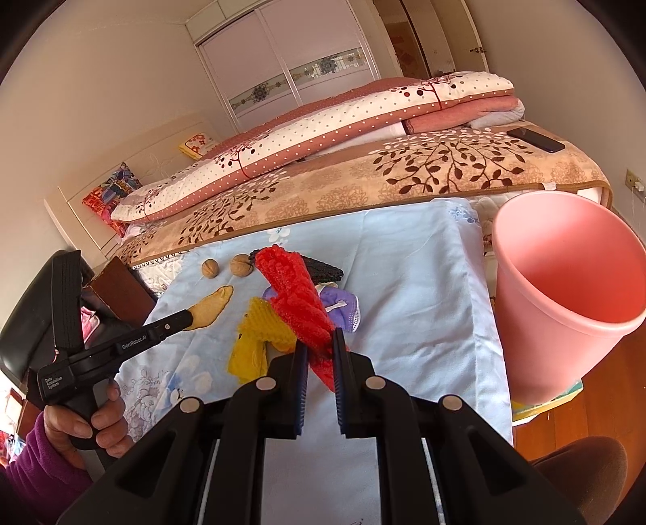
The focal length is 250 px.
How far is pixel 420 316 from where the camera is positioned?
213mm

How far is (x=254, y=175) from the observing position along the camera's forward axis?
2.373ft

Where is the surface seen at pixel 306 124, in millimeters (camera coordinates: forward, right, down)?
(600, -40, -416)

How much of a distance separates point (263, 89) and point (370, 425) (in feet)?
9.813

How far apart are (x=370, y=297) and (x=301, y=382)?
0.182 meters

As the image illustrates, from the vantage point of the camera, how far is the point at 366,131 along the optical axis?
57.2cm

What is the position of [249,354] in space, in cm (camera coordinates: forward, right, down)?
(21.8, -6.7, 7.5)

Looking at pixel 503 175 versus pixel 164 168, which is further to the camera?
pixel 164 168

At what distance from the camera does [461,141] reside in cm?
42.6

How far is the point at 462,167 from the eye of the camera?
37.5cm

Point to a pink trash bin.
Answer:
(565, 299)

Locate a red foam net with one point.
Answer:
(297, 299)

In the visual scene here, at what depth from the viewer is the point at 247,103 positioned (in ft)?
7.432

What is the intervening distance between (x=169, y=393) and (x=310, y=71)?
9.054 feet

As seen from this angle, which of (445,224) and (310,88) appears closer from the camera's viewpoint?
(445,224)

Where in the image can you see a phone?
(535, 139)

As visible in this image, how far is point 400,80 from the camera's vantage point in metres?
1.120

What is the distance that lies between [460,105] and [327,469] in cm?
74.2

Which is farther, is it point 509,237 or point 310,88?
point 310,88

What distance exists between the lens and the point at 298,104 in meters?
2.191
